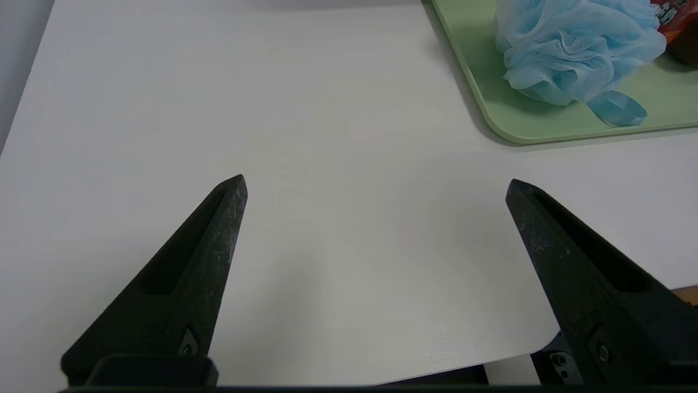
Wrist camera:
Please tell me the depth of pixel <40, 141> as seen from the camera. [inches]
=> 11.7
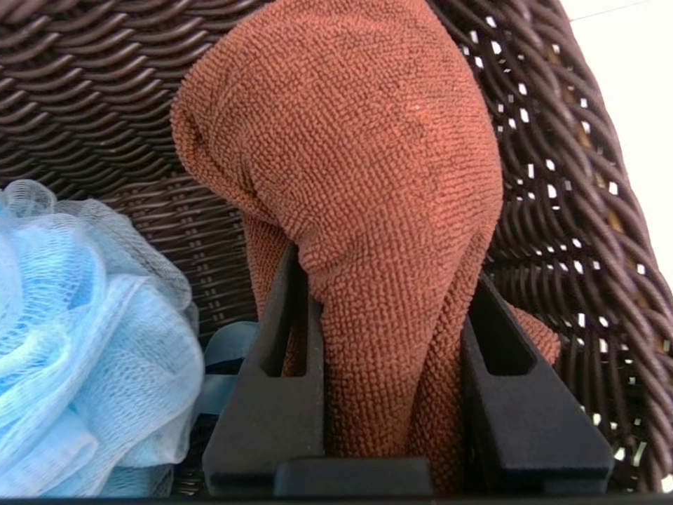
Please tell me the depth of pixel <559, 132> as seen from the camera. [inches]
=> 4.7
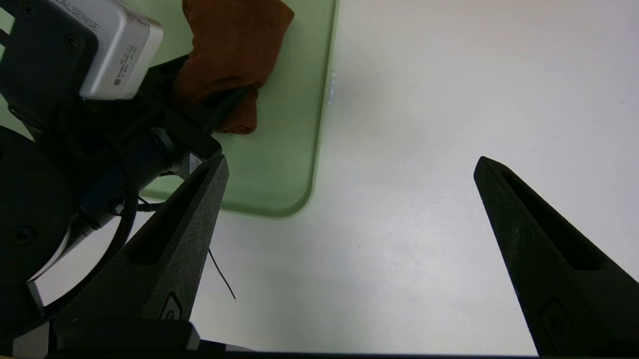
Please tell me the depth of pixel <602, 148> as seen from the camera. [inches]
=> 11.0
